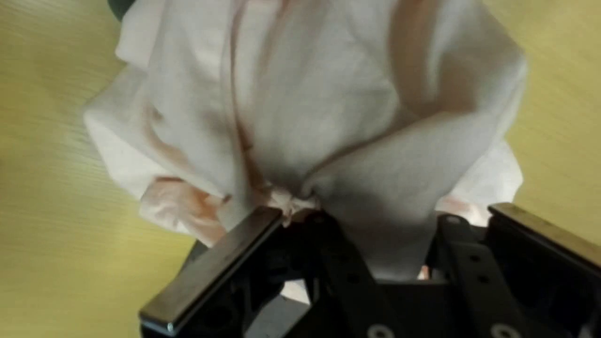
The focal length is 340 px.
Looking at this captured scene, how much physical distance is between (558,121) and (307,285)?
327mm

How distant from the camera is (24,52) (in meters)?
0.20

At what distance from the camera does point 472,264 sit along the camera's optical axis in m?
0.09

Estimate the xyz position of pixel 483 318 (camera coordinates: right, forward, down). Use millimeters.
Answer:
(38, 72, 31)

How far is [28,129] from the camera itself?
0.23 meters

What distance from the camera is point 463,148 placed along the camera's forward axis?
115 mm

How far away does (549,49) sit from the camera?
0.27 metres

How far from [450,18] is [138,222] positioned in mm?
278

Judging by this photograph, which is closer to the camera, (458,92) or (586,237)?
(458,92)

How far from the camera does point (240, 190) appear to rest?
139mm

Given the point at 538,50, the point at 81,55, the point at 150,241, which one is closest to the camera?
the point at 81,55

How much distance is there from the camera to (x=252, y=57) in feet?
0.44

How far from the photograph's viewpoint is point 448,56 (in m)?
0.12

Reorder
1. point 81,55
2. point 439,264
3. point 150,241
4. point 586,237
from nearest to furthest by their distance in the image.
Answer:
point 439,264 → point 81,55 → point 150,241 → point 586,237

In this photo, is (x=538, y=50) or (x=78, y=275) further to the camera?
(x=78, y=275)

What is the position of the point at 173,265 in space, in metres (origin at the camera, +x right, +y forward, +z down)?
(-0.126, 0.343, 0.096)

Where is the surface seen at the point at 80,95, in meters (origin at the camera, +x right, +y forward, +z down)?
(-0.139, 0.218, -0.047)

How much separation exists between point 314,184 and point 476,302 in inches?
2.52

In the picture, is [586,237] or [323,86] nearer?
[323,86]

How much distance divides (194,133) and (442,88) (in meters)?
0.09

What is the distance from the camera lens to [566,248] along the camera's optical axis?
103 mm

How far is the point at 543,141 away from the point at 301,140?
31.8 cm

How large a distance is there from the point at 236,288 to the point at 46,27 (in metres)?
0.19
